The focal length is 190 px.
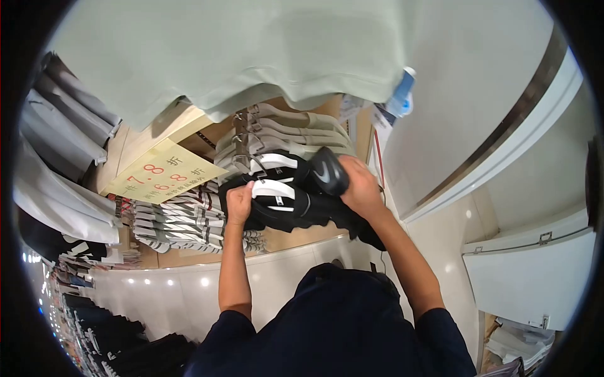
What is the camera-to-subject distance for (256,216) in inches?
26.53

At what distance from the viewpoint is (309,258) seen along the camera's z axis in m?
1.538

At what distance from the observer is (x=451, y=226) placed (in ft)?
3.477

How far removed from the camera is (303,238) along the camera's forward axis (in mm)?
1518

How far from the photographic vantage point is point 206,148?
72.9 centimetres

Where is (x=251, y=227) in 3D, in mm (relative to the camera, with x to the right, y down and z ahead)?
(-224, 171, 727)

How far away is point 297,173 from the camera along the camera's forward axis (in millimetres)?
477

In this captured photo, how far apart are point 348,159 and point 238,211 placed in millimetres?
295

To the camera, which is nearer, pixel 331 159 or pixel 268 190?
pixel 331 159

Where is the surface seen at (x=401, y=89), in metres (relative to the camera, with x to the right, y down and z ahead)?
(0.097, -0.097, 0.163)

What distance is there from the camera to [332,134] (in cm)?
55.3

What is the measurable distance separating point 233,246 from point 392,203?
1.397 meters

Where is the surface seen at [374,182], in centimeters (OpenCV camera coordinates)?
(14.3, -0.4, 39.6)

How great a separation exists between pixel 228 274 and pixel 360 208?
36.1 centimetres

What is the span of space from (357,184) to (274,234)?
4.138ft

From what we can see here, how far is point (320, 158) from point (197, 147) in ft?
1.916

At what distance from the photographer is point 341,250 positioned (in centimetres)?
148.3

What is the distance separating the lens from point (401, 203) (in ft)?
5.103

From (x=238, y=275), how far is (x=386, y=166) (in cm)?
142.6
